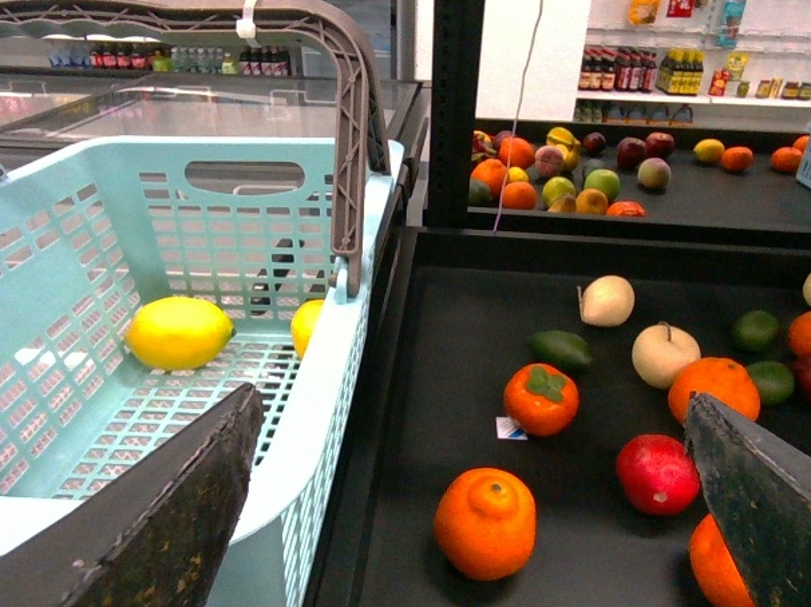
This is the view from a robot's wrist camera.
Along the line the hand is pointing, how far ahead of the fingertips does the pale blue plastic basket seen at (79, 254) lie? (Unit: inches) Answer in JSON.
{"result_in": 12.3}

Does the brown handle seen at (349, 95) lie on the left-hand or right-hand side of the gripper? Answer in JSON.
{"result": "left"}

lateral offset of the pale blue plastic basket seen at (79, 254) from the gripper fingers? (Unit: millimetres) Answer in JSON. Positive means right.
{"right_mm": -290}

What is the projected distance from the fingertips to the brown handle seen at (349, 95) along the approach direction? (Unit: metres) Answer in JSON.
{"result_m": 0.172}

